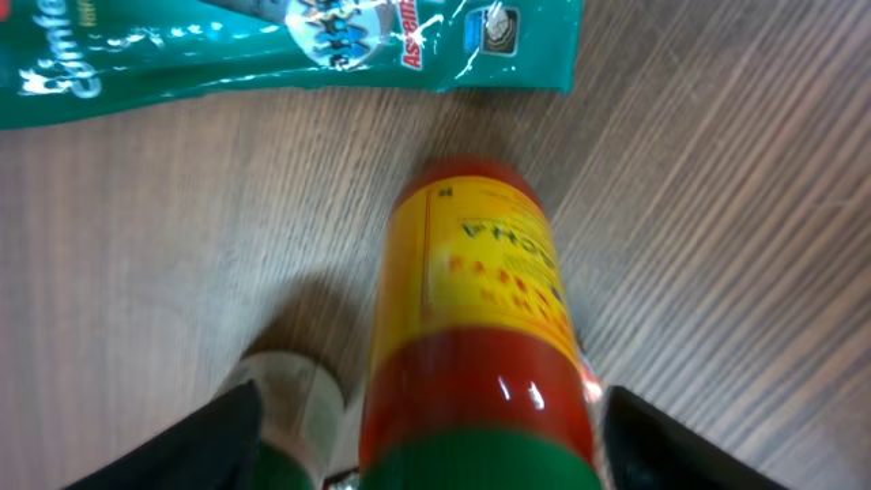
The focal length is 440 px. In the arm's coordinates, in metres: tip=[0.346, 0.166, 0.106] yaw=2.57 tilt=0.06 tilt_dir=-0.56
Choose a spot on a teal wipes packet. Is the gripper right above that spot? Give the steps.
Teal wipes packet: pixel (101, 56)
Where the gripper would land: (448, 214)
Gap right in the image ≈ -0.132 m
Gap up in the image ≈ 0.066 m
Image right, in the arm's axes = (cos(yaw), sin(yaw)) = (cos(2.57), sin(2.57)) = (-0.841, 0.541)
Image up, in the arm's axes = (-sin(yaw), cos(yaw)) = (-0.541, -0.841)
Move = gap right × image right + gap up × image up = -0.132 × (-0.841, 0.541) + 0.066 × (-0.541, -0.841) = (0.075, -0.127) m
Goal = tip + move = (0.346, 0.166) + (0.075, -0.127) = (0.421, 0.039) m
Distance to move = √(0.075² + (-0.127)²) = 0.147 m
Lined up (within 0.02 m)? 0.147 ≥ 0.02, so no
